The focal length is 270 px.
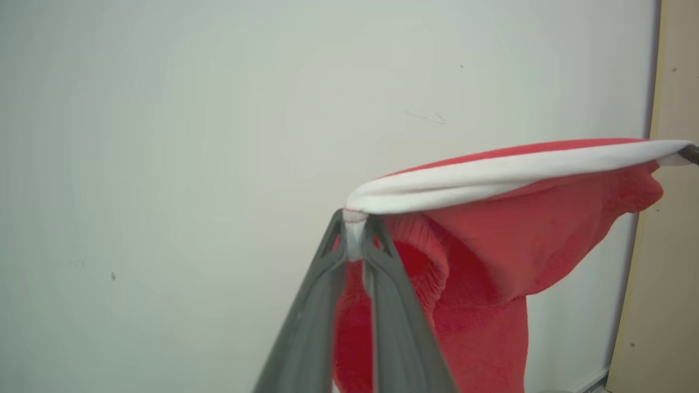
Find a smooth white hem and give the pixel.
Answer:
[496, 175]

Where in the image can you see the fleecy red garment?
(496, 263)

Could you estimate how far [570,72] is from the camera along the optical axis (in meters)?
0.55

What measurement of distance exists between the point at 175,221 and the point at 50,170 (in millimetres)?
123

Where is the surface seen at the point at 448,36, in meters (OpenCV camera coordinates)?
(0.159, -0.259, 0.420)

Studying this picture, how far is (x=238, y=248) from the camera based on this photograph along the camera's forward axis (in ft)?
1.07

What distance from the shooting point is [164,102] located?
281 millimetres

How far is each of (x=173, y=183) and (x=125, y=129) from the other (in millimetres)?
71

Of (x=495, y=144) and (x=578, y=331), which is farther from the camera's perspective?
(x=578, y=331)

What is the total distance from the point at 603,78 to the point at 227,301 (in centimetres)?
87.2

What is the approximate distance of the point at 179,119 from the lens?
28.8 cm

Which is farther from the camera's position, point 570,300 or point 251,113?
point 570,300

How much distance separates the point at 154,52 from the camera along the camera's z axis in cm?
27.1

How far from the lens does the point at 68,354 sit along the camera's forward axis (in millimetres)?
265

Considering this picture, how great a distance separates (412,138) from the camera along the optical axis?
415 mm

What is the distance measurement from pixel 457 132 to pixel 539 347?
0.54m

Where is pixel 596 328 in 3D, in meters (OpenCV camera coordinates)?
(0.686, 0.369, 0.720)

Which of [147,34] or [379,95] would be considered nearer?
[147,34]

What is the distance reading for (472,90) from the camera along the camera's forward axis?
453 millimetres
